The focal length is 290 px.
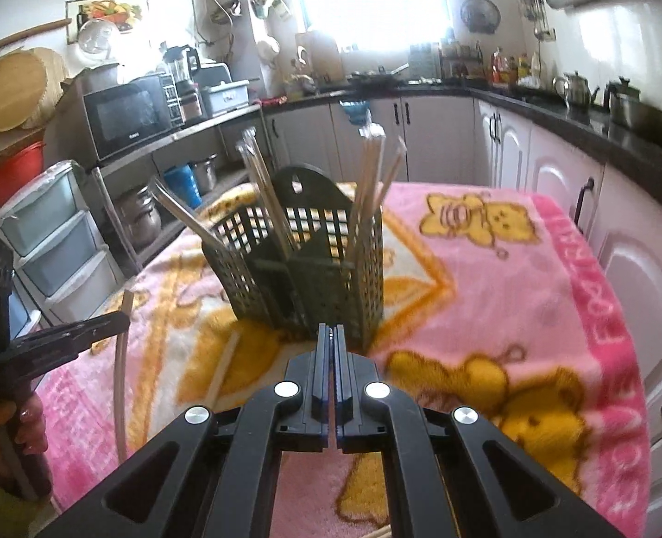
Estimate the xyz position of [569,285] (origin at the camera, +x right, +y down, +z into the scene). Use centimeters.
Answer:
(31.0, 2.4, 27.3)

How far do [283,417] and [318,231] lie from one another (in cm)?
22.0

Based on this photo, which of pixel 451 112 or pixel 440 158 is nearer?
pixel 451 112

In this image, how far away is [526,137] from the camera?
0.636m

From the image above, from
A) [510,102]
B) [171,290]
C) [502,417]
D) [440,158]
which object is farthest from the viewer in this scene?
[440,158]

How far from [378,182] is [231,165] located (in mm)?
1746

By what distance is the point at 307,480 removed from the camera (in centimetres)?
17.8

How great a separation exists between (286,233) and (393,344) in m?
0.156

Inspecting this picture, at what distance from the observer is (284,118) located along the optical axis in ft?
5.136

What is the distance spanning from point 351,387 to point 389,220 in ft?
1.361

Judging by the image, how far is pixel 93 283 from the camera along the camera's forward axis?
2.314 feet

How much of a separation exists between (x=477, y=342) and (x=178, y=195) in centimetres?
122.4

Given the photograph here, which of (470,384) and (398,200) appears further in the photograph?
(398,200)

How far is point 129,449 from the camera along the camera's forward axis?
19.5 cm

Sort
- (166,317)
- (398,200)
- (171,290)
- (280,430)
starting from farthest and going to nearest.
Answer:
(398,200), (171,290), (166,317), (280,430)

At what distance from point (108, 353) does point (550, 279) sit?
629 mm

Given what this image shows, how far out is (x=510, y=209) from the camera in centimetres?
44.6

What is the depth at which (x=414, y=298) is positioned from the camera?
320 mm

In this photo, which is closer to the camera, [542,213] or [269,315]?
[269,315]

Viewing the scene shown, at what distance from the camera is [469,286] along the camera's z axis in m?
0.317

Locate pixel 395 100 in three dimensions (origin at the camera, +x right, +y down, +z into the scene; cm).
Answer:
(35.7, -92.2, 133.5)

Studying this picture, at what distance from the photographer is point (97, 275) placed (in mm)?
719

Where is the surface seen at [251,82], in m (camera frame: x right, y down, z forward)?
(-0.536, -1.260, 1.570)
